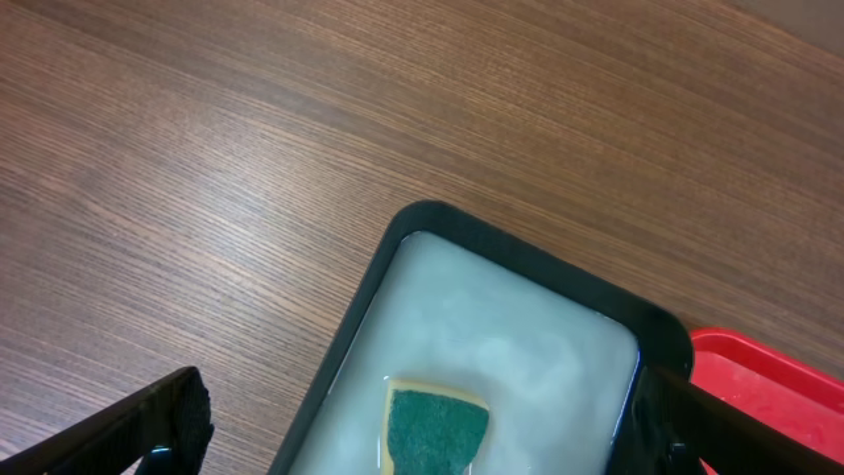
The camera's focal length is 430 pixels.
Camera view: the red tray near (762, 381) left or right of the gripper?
right
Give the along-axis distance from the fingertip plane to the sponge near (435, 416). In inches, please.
Approximately 3.5 in.
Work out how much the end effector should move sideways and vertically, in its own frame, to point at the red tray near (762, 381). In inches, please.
It's 8.8 in to the right and 5.3 in down.
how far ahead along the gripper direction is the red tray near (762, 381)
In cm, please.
About 13.8 cm along the axis.
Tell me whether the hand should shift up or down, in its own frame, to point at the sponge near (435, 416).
In gripper coordinates, the vertical direction toward the sponge near (435, 416) is down.
